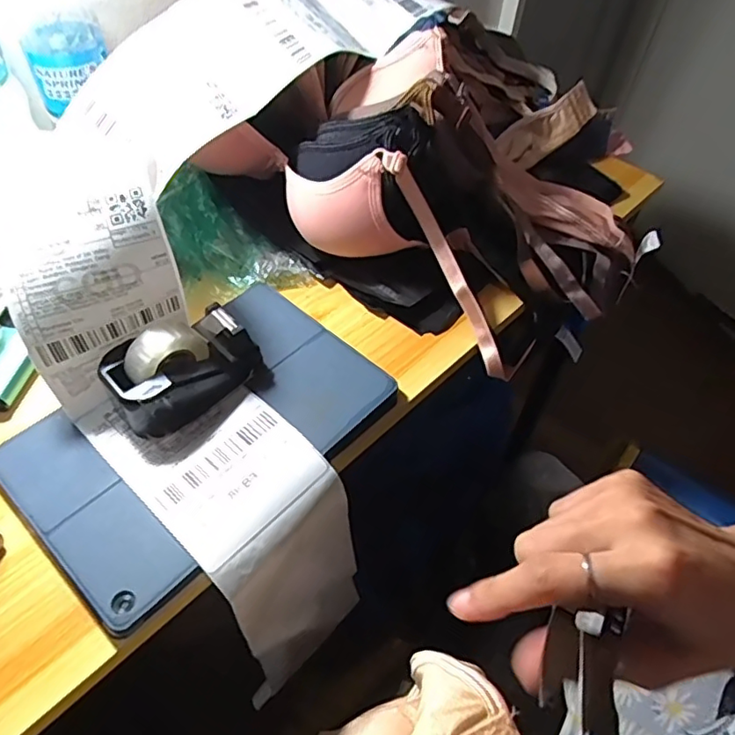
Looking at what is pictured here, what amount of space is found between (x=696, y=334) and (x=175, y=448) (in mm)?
1447

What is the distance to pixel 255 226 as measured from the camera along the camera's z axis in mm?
545

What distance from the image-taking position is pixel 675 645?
21.0cm

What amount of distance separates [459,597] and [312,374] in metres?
0.225

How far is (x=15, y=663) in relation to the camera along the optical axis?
12.19 inches

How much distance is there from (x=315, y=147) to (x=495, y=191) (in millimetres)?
157

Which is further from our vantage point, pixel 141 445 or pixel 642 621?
pixel 141 445

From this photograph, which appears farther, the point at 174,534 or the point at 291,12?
the point at 291,12

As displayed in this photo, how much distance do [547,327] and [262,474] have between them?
0.336 meters

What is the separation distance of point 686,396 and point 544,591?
1.464m

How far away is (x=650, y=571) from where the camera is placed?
201mm

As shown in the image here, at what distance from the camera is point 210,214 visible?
487mm

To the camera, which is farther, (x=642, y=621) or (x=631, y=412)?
(x=631, y=412)

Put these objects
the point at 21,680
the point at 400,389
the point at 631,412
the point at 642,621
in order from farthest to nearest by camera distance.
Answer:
the point at 631,412
the point at 400,389
the point at 21,680
the point at 642,621

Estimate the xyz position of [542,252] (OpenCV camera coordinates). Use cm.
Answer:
(15.4, -10.2, 50.0)

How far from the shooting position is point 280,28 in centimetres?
44.1

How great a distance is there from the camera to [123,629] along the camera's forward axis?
31.2cm

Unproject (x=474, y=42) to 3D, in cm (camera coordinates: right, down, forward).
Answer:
(10.4, -31.6, 54.9)

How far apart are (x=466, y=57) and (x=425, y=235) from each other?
0.696 feet

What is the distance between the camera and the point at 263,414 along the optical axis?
396mm

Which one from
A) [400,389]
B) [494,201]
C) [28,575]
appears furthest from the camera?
[494,201]

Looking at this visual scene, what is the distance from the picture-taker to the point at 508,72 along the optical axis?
60.4 cm

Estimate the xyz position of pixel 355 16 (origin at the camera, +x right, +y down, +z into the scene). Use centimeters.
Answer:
(-1.1, -31.1, 50.0)
